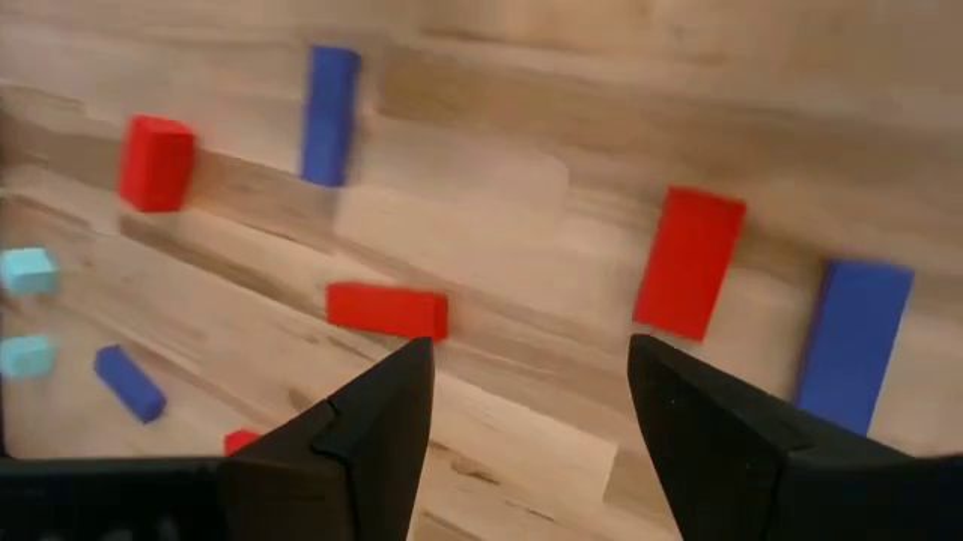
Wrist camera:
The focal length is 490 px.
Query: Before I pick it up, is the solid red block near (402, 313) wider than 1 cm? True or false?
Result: True.
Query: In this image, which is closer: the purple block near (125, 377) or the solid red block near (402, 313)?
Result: The solid red block.
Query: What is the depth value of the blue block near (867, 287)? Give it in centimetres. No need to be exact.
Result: 18 cm.
